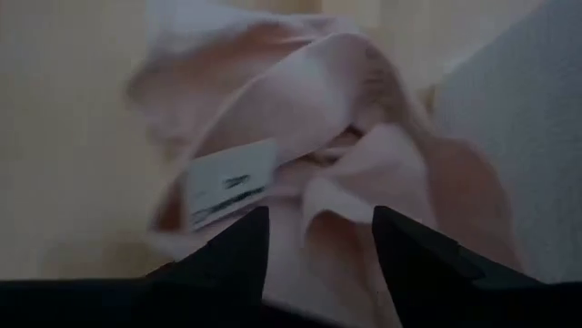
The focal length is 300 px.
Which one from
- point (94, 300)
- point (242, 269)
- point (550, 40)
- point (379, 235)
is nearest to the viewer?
point (94, 300)

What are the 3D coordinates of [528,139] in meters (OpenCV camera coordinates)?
(0.107, -0.012, 0.132)

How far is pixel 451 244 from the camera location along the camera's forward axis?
0.072 m

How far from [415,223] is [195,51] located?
126 mm

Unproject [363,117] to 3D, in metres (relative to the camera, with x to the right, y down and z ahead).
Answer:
(0.040, -0.027, 0.165)

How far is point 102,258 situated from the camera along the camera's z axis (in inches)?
5.54

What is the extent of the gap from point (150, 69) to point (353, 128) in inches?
4.41

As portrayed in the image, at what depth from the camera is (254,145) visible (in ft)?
0.447

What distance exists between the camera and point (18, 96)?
14.2 cm

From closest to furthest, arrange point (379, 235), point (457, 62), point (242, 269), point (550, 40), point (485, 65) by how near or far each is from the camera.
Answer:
point (242, 269) < point (379, 235) < point (550, 40) < point (485, 65) < point (457, 62)

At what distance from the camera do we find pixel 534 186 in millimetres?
127

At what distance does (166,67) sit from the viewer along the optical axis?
14.9 centimetres

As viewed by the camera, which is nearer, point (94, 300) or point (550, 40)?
point (94, 300)

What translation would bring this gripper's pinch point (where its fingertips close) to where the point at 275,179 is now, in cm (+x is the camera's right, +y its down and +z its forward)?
(-1.9, -1.2, 4.0)

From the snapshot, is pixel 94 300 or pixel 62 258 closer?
pixel 94 300

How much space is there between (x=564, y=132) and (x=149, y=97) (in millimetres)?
189

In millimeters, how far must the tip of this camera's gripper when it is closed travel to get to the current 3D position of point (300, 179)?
47

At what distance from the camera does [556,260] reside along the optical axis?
4.54 inches

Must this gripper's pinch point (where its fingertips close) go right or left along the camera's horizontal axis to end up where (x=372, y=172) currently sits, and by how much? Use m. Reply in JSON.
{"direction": "right", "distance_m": 0.031}

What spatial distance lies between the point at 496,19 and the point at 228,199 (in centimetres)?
25.2

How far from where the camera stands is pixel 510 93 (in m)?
0.144

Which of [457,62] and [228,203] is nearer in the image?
[228,203]

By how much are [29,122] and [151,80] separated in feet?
0.197

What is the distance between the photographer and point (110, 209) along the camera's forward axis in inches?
5.70

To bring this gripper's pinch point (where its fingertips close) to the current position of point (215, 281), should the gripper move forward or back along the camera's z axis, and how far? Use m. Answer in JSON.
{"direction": "back", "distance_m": 0.054}

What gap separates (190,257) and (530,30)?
0.174 metres

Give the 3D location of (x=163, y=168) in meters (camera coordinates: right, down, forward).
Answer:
(-0.067, 0.001, 0.153)
